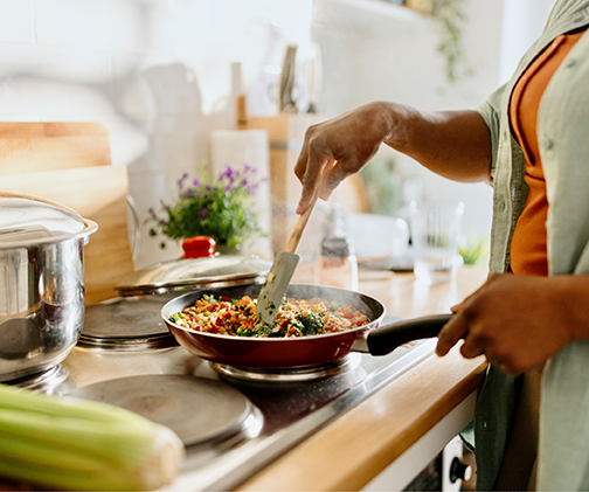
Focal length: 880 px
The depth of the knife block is 1.733 metres.
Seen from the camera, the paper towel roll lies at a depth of 1.613 metres.
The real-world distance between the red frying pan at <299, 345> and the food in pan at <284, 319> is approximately 0.096 metres.
